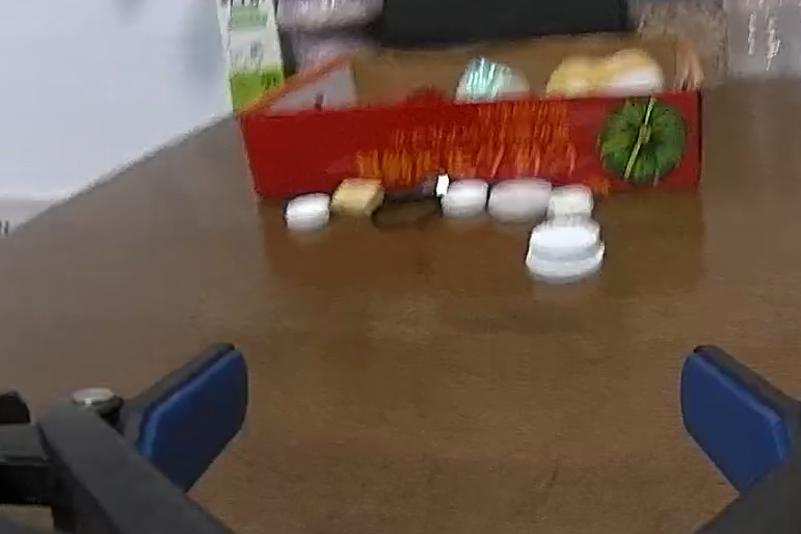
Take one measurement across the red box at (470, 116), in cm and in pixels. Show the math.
True size ≈ 32.7 cm
Edge pixels: (239, 121), (700, 112)
Size in pixels = √((700 − 239)² + (121 − 112)²) = 461 px
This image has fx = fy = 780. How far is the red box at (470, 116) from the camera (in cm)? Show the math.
Distance = focal length × true size / size in pixels = 780 × 32.7 / 461 = 55.3 cm
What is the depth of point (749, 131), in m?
0.621
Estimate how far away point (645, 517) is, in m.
0.228
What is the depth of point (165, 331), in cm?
38.5
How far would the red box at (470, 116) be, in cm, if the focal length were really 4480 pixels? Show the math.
Distance = focal length × true size / size in pixels = 4480 × 32.7 / 461 = 317.8 cm
